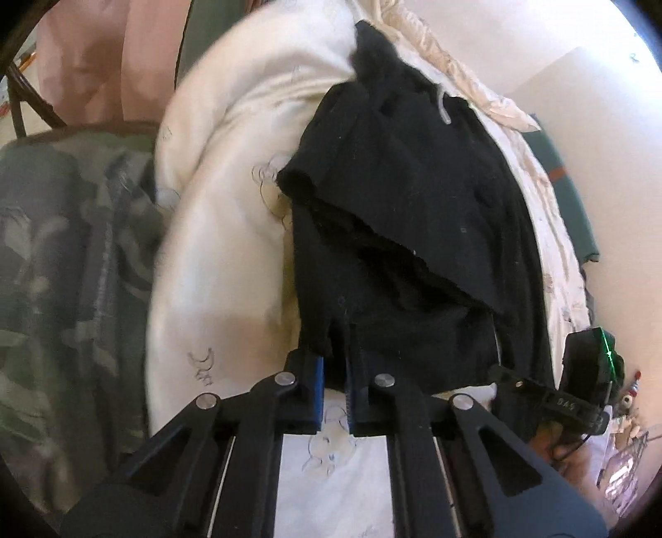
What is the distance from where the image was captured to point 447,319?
7.77 inches

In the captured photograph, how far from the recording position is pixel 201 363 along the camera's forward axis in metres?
0.115

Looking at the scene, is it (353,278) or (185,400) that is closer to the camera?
(185,400)

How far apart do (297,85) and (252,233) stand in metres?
0.151

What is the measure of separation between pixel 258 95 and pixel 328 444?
0.263 m

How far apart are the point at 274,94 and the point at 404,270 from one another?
18.1cm

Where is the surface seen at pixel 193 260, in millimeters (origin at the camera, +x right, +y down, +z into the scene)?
(-74, -4, 122)

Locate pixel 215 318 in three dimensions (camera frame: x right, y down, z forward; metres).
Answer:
(-0.062, 0.027, 0.124)

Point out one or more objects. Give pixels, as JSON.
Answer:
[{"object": "pink cloth", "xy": [104, 62]}, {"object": "black pants", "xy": [397, 215]}]

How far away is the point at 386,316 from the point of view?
16.9cm

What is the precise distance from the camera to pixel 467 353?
8.23 inches

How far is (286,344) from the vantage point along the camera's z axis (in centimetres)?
13.9

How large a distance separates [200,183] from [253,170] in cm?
3.6

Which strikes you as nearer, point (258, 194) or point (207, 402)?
point (207, 402)

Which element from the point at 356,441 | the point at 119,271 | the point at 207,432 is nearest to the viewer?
the point at 207,432

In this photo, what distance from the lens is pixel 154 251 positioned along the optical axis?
0.119 m

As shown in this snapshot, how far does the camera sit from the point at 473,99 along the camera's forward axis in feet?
2.302

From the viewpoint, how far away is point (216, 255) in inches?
5.15
